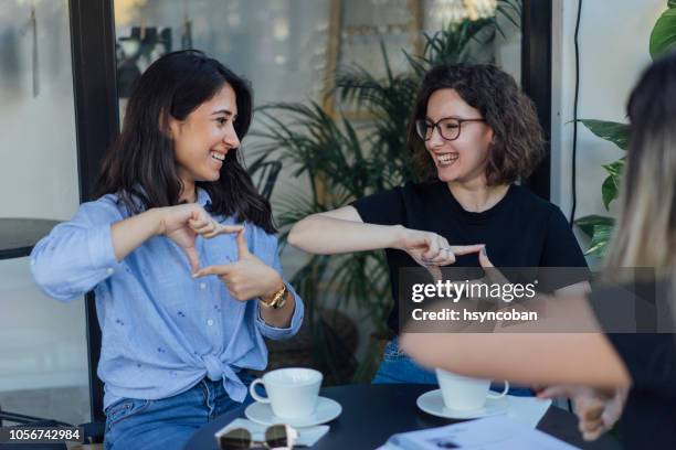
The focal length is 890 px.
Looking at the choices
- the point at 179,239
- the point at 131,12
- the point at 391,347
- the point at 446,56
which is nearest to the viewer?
the point at 179,239

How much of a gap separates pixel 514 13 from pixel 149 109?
4.70ft

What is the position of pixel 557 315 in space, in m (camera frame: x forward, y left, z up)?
(1.88, -0.46, -0.19)

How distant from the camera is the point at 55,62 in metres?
2.68

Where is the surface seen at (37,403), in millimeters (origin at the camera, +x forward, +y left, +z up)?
(2818, 955, -566)

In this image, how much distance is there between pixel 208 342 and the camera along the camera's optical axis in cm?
196

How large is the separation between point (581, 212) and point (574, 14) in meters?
0.60

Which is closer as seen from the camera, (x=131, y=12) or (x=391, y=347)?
(x=391, y=347)

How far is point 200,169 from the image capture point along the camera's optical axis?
2014mm

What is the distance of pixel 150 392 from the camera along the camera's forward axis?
1.87 metres

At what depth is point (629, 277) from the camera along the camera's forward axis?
1.20 m

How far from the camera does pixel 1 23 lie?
272 centimetres

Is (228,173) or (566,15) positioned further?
(566,15)

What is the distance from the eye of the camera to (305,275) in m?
3.34

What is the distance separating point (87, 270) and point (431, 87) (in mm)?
1007

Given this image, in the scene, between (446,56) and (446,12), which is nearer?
(446,56)

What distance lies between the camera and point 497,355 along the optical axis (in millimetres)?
1089

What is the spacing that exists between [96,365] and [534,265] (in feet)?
4.37

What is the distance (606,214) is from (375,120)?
122 cm

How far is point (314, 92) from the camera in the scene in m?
4.48

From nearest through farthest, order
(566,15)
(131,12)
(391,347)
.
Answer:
(391,347), (566,15), (131,12)

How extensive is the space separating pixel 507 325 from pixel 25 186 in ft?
5.04

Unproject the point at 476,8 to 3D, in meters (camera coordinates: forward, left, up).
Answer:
(3.83, -0.60, 0.94)
